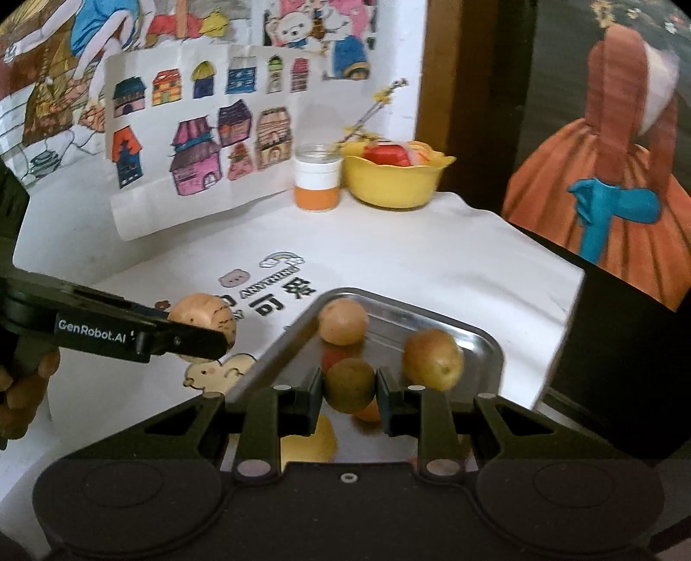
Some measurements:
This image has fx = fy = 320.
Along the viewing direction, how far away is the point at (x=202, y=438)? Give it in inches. ~2.5in
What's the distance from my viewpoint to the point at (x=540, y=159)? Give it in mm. ~658mm
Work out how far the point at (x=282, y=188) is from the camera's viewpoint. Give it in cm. ~55.0cm
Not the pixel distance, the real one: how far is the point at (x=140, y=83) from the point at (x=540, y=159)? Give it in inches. ~33.2in
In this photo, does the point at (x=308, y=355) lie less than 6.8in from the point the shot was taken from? no
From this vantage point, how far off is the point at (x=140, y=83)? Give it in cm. ~27.6cm
